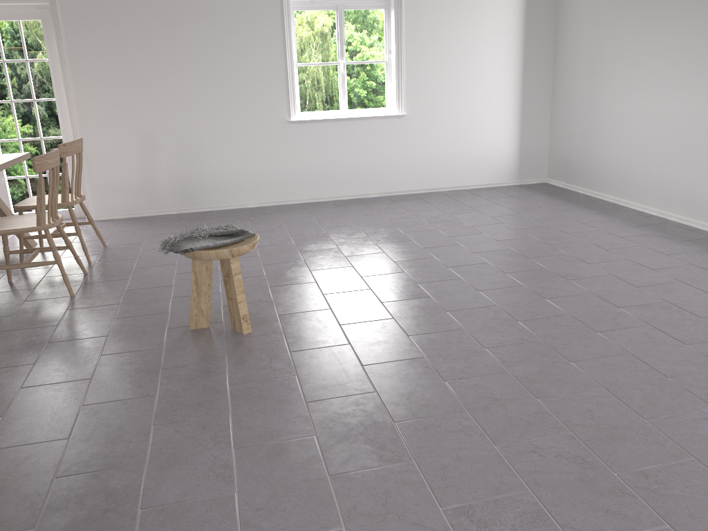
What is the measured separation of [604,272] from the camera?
156 inches

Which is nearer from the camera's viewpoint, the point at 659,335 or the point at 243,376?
the point at 243,376

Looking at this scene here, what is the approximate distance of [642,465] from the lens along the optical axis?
205 cm

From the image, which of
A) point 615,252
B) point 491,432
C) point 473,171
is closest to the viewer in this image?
point 491,432

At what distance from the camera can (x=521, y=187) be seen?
22.4 feet

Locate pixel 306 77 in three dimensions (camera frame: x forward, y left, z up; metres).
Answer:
(6.36, 0.49, 1.95)

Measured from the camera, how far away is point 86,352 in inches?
122

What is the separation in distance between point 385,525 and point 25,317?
2.73 meters

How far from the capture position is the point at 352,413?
2.43 m

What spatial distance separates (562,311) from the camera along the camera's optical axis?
11.0 feet

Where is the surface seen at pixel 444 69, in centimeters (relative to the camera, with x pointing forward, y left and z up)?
(645, -95, 206)

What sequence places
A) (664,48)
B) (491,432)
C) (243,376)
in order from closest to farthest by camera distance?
(491,432) → (243,376) → (664,48)

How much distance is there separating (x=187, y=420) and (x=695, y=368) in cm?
217

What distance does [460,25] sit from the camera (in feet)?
20.9

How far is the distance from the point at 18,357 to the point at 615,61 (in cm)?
542

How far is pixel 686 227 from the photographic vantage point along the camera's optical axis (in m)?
4.95

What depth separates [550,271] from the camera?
13.2ft

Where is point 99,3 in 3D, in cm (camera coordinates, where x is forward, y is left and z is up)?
(556, 231, 238)

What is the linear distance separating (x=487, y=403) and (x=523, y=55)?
517 cm

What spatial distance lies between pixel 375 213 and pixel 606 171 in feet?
7.58

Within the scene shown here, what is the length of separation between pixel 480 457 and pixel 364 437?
427 mm

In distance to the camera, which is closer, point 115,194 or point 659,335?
point 659,335

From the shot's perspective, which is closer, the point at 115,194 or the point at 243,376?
the point at 243,376
